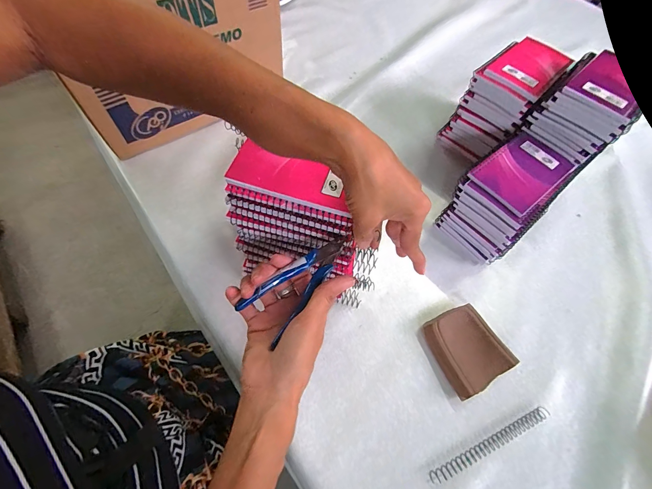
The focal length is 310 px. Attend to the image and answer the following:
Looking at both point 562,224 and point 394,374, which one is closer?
point 394,374

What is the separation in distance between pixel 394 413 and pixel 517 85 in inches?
18.15

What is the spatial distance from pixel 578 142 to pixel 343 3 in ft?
2.210

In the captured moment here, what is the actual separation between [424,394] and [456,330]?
0.084 metres

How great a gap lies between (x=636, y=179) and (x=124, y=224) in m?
1.695

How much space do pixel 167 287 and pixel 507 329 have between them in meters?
1.227

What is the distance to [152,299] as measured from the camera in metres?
1.240

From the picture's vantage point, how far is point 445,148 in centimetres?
55.7

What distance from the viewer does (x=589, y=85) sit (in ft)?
1.254

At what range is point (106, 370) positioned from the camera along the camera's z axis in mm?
424

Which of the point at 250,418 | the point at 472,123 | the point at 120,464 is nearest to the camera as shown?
the point at 250,418

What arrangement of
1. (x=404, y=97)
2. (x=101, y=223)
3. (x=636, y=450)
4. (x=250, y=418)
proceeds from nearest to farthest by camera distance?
1. (x=250, y=418)
2. (x=636, y=450)
3. (x=404, y=97)
4. (x=101, y=223)

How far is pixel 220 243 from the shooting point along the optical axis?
42.4 centimetres

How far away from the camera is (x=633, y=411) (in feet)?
1.184

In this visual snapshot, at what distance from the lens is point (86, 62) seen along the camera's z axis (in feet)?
0.648

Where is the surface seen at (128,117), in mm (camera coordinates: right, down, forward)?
(-284, -182, 445)

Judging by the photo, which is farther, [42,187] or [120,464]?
[42,187]

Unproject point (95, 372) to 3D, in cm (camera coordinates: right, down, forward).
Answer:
(-30.8, 17.1, 41.4)

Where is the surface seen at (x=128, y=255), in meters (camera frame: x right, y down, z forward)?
(-0.851, 0.049, 1.337)

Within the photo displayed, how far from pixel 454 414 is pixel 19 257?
1.718 metres

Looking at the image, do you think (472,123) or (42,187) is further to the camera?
(42,187)

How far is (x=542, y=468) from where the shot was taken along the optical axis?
332 millimetres

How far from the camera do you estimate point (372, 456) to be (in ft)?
1.066
